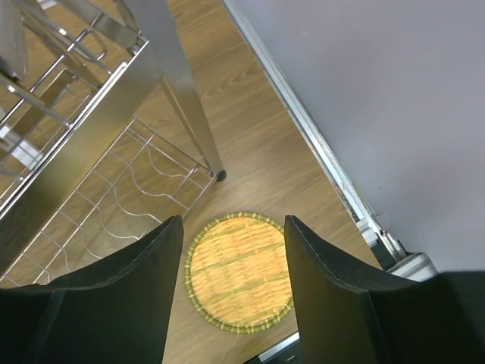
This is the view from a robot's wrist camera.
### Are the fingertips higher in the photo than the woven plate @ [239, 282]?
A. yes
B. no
A.

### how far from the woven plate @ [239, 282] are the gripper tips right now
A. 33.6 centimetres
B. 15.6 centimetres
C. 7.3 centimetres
A.

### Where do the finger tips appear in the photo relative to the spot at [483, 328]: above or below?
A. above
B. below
A.

